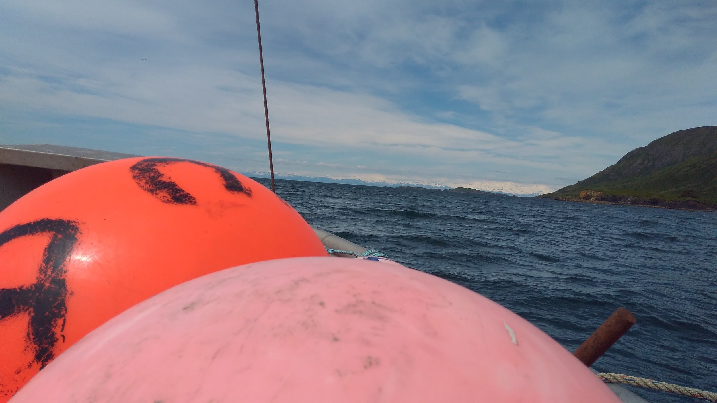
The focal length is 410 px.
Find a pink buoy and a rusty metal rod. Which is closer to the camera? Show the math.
Pink buoy: pixel (316, 343), depth ~ 28.9 cm
Rusty metal rod: pixel (605, 336), depth ~ 49.4 cm
Depths: 28.9 < 49.4
Closer to the camera: pink buoy
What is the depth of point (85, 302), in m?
0.491
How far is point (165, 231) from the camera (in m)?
0.537
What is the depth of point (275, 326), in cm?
30.4
